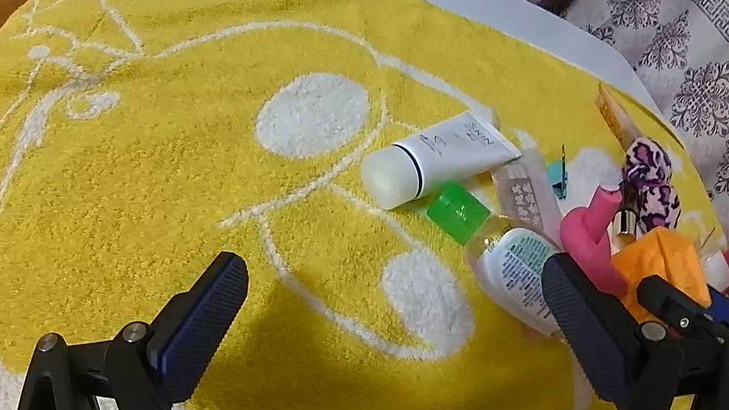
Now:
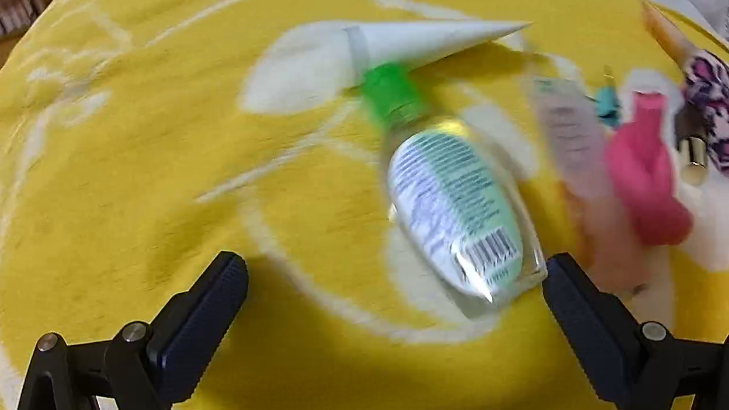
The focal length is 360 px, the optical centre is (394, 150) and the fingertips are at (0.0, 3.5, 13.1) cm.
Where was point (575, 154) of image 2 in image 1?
[528, 219]
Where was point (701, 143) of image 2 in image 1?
[633, 216]
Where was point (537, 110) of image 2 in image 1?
[500, 178]
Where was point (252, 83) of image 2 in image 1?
[262, 117]
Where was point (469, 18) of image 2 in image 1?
[450, 86]
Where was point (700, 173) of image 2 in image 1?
[629, 241]
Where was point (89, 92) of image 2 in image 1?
[99, 88]
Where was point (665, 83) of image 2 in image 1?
[608, 161]
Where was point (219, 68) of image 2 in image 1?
[231, 95]
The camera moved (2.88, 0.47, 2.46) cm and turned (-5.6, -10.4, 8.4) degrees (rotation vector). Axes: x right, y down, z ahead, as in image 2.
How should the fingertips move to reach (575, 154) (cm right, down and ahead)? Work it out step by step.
In image 1: (528, 219)
Lens distortion: too large to triangulate
Estimated depth: about 14.3 cm
Right of the camera: about 7.9 cm
Down from the camera: about 0.2 cm
Offset = (right, down, depth) - fingertips = (7.9, 0.2, 14.3) - (0.0, 3.5, 13.1) = (7.9, -3.3, 1.2) cm
If I closed now, would that point be between the fingertips? no
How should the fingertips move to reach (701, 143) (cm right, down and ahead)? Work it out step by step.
In image 1: (633, 216)
Lens distortion: too large to triangulate
Estimated depth: about 16.1 cm
Right of the camera: about 18.9 cm
Down from the camera: about -0.4 cm
Offset = (right, down, depth) - fingertips = (18.9, -0.4, 16.1) - (0.0, 3.5, 13.1) = (18.9, -3.9, 3.0) cm
If I closed now, would that point be between the fingertips? no
